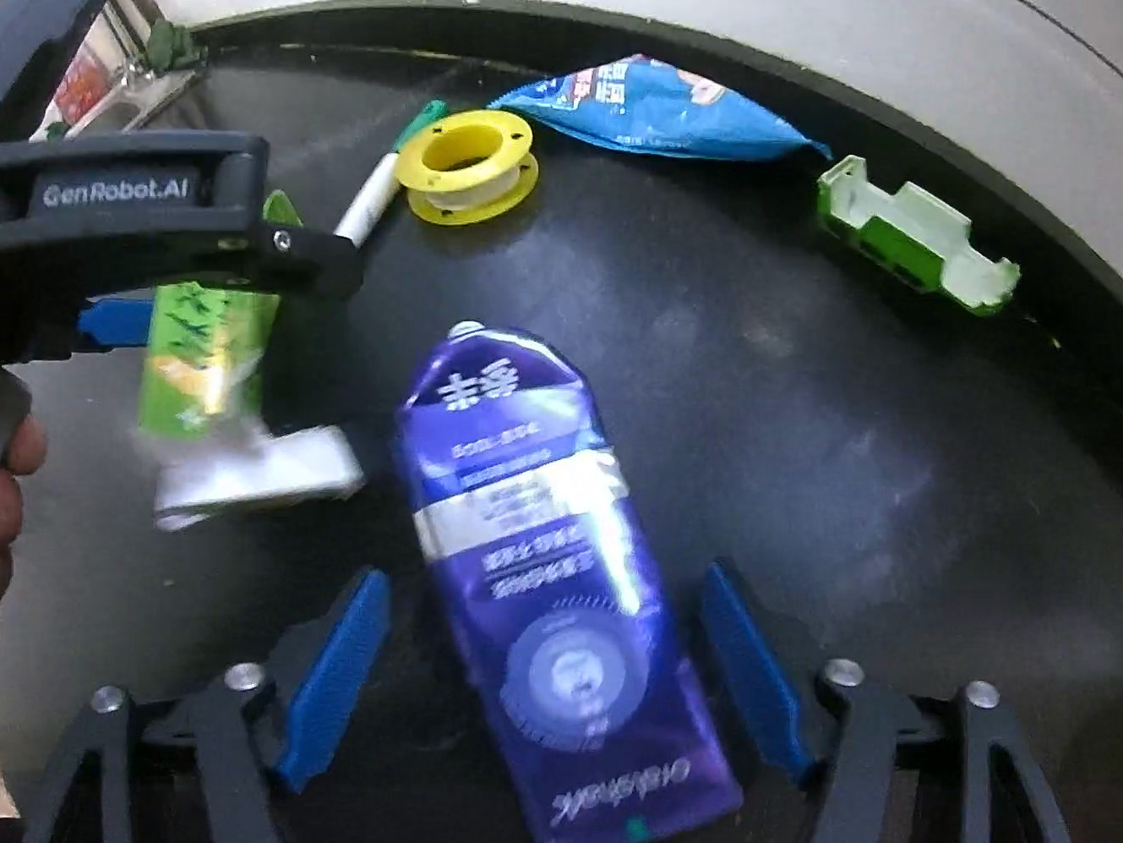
Guess how far the yellow tape spool seen at <498, 169> is from the lens. [centimeters] Answer: 17
The purple wrapper seen at <582, 676> less wide than 6.8 centimetres? (Y/N) Answer: Y
Report the depth value at the blue snack bag seen at <634, 104>. [centimeters] Answer: 17
